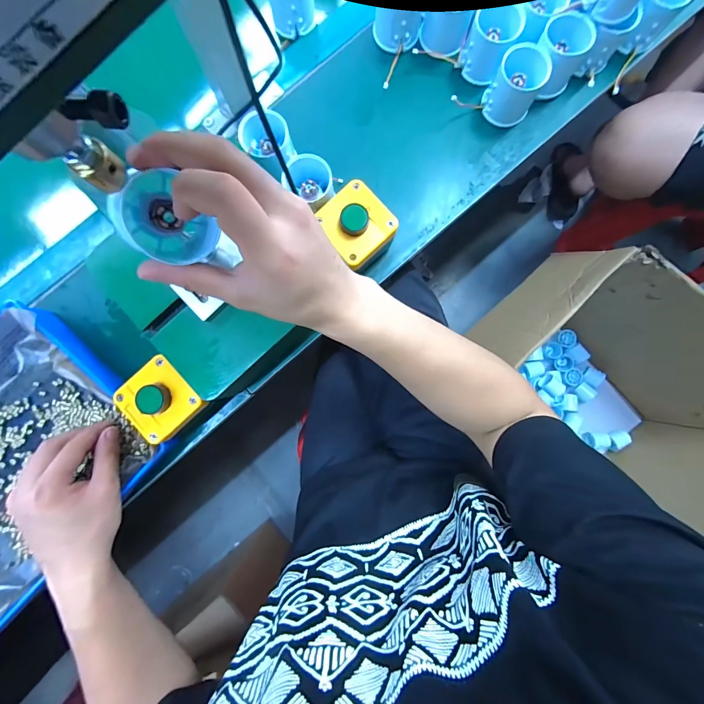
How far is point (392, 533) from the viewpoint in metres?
0.382

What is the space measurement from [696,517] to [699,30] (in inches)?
45.68

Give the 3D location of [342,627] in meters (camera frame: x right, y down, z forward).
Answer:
(-0.008, 0.244, 0.287)

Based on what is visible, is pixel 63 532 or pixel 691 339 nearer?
pixel 63 532

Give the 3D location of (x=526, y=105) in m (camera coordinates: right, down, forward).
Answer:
(0.200, -0.281, 0.371)

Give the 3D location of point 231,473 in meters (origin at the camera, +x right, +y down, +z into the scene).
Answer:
(-0.401, 0.406, 1.080)

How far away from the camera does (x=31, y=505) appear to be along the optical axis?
0.277 metres

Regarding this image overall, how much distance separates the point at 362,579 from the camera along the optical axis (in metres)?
0.341

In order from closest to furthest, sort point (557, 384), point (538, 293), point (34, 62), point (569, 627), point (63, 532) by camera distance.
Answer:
point (34, 62) → point (569, 627) → point (63, 532) → point (538, 293) → point (557, 384)

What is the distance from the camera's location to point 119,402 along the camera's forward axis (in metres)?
0.321

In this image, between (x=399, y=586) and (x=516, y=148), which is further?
(x=516, y=148)

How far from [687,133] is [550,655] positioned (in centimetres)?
78.2

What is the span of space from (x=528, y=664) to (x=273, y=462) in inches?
38.83

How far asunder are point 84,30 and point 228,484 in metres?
1.186

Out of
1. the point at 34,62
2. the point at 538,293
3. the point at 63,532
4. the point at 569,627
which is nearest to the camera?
the point at 34,62

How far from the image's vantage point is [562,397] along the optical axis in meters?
0.997

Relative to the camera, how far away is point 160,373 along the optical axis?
0.324 metres

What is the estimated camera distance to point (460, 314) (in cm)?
104.3

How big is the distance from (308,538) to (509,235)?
3.482 ft

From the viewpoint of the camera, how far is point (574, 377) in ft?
3.294

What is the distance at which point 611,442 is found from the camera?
991 millimetres

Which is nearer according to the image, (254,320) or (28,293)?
(254,320)

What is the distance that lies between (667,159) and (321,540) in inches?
32.96
